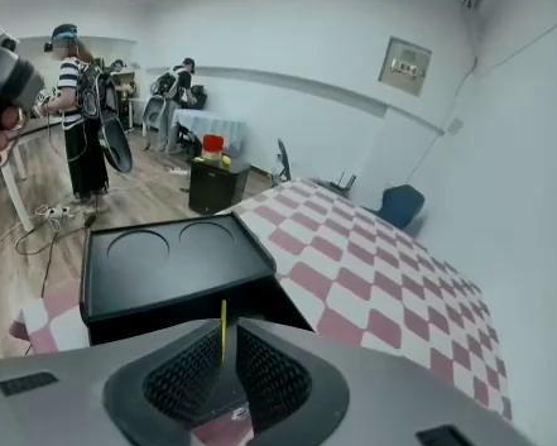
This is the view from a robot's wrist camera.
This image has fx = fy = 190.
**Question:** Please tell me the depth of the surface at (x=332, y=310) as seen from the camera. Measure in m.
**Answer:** Looks like 0.335 meters.

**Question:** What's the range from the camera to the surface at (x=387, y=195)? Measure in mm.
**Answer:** It's 1885 millimeters away.

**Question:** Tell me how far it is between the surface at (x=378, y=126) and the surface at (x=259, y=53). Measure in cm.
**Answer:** Close to 181.3 centimeters.

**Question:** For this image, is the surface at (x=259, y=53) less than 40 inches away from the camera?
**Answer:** no

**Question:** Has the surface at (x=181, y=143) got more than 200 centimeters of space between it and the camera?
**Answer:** yes

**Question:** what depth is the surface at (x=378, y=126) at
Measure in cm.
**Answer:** Looks like 206.0 centimeters.

